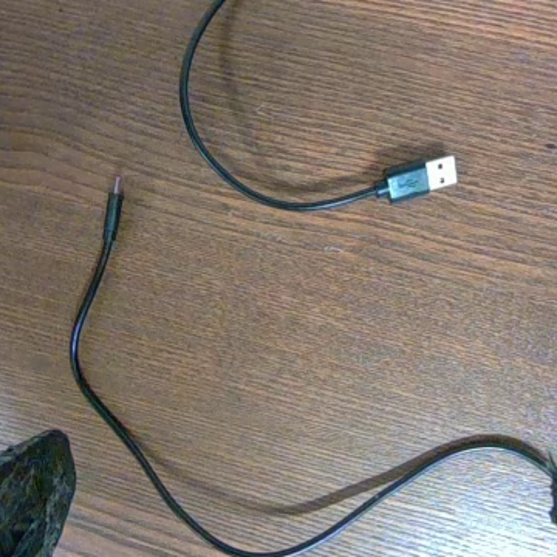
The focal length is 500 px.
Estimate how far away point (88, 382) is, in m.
0.226
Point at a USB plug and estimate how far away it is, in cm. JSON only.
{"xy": [413, 178], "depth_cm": 20.7}
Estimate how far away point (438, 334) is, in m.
0.215
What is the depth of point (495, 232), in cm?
21.4
